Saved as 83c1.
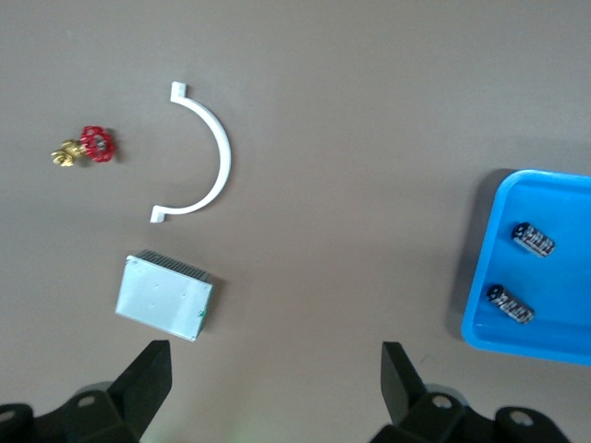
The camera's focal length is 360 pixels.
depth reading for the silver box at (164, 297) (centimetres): 52.6
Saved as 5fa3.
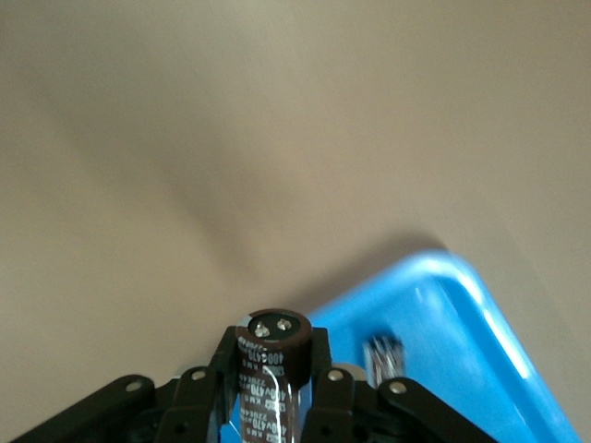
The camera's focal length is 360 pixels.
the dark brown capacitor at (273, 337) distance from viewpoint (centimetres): 13.4
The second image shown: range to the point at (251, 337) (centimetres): 13.4
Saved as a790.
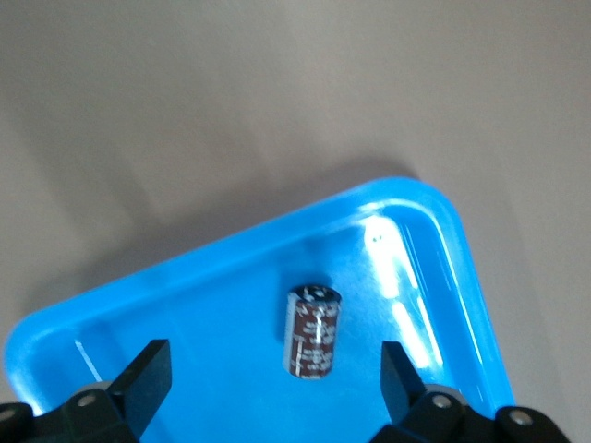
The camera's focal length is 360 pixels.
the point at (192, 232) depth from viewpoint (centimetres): 21.3
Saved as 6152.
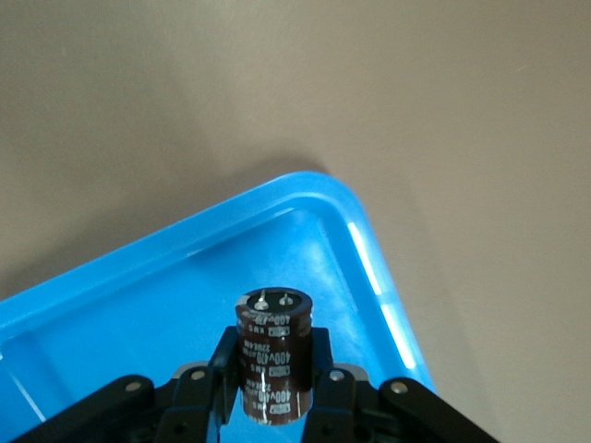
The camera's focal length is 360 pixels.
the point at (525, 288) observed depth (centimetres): 25.7
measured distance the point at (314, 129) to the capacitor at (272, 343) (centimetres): 13.8
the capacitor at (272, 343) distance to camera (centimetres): 12.7
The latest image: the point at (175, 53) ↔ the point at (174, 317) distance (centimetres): 16.0
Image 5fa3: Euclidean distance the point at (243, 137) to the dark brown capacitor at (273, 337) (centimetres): 18.1
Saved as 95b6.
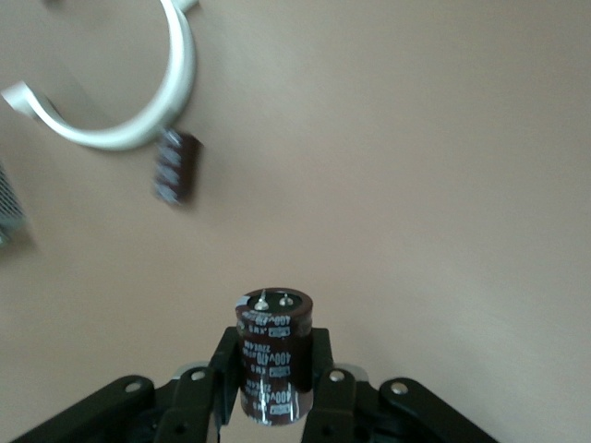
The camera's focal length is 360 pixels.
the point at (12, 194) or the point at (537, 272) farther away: point at (12, 194)
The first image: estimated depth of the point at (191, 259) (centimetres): 55.1
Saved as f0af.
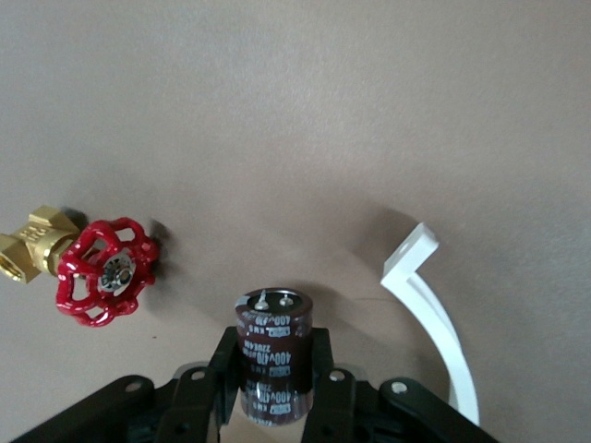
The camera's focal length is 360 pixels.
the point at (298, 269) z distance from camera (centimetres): 17.2
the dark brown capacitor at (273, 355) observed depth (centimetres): 13.1
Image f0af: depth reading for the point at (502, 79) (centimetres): 13.9
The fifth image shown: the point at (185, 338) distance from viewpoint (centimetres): 35.0
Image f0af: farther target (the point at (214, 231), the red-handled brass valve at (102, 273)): point at (214, 231)
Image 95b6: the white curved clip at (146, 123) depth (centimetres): 31.6
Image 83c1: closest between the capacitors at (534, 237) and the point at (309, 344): capacitors at (534, 237)
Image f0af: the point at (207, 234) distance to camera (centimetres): 18.0
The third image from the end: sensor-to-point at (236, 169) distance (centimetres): 21.9
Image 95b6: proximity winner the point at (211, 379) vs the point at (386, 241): point at (211, 379)
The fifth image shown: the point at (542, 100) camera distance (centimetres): 29.7
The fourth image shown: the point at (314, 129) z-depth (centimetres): 22.0
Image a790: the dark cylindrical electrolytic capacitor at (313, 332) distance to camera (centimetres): 19.4
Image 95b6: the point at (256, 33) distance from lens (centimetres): 32.0
